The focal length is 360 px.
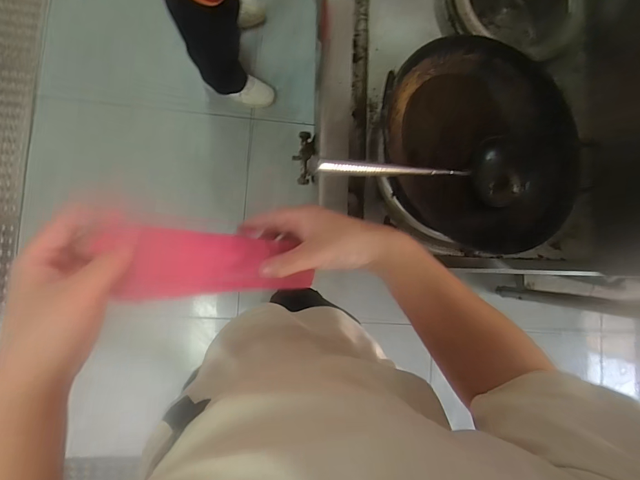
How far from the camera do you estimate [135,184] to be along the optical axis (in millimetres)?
1469

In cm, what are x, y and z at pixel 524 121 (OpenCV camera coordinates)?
(41.3, -23.8, 72.4)

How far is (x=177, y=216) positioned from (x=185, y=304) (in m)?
0.389

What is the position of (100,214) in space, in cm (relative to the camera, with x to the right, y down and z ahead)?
(-86.5, -10.2, 143.8)

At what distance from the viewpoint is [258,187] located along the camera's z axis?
1469mm

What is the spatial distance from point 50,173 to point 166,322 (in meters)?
0.722

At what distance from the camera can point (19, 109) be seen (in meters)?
1.440

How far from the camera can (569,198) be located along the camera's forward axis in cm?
64.7

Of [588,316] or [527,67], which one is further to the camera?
[588,316]

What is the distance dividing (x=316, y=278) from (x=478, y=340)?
3.740ft

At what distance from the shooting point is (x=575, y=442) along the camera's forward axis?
0.252 meters

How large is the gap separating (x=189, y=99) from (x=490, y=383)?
145.9cm

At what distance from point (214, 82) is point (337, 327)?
1150 mm

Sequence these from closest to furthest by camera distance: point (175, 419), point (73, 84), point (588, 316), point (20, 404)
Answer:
point (20, 404), point (175, 419), point (73, 84), point (588, 316)

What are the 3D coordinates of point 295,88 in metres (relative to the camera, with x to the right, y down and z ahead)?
(-0.106, -0.651, 1.559)

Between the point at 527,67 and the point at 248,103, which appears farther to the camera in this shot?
the point at 248,103

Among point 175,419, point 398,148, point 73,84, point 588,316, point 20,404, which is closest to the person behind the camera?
point 20,404

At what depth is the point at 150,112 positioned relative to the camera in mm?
1431

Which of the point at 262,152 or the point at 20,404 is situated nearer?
the point at 20,404

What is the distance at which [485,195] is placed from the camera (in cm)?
72.3

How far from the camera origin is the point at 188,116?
1.456 meters

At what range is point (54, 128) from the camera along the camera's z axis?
1.366 meters

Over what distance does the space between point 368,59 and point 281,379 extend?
67.2cm
